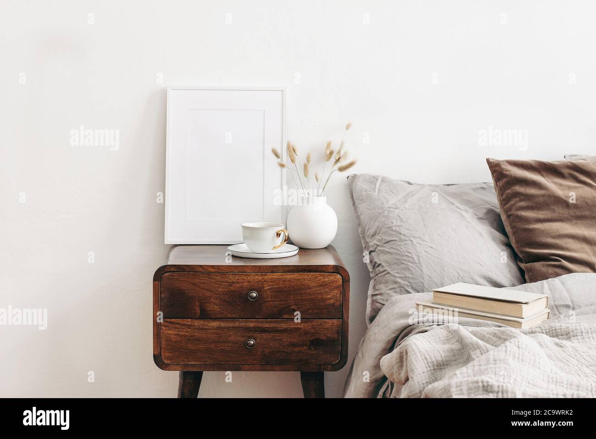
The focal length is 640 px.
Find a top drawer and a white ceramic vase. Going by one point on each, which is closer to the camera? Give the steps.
Top drawer: pixel (251, 306), depth ≈ 144.2 cm
White ceramic vase: pixel (311, 222), depth ≈ 162.2 cm
Comparison: 144.2 < 162.2
Closer to the camera: top drawer
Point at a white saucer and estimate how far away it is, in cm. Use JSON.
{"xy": [273, 254], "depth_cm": 151.5}
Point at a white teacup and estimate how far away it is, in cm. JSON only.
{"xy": [264, 236], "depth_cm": 150.9}
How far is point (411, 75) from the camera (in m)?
1.766
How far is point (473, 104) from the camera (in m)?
1.779
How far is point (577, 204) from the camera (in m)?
1.527
